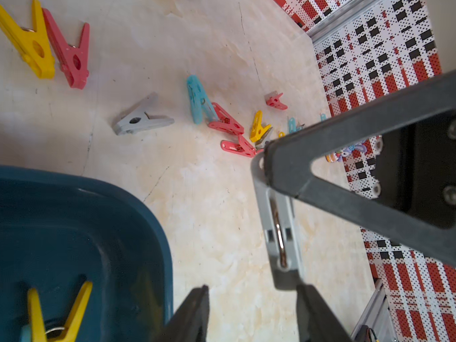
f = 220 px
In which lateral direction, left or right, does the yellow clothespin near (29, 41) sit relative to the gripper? left
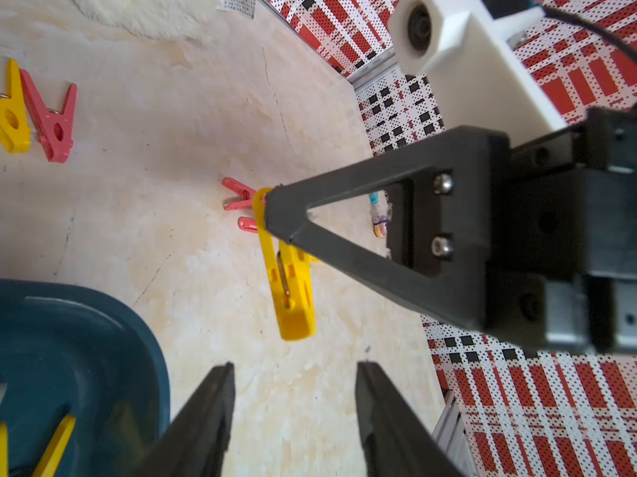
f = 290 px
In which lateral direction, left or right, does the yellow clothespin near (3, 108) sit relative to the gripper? left
